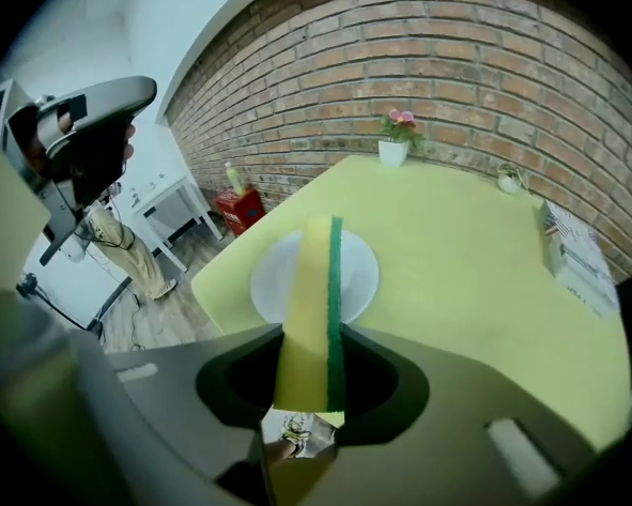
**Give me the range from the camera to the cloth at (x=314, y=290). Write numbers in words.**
ten centimetres

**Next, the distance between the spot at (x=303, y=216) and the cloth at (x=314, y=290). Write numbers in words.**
twenty-one centimetres

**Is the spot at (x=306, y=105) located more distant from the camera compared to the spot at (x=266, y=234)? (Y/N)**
Y

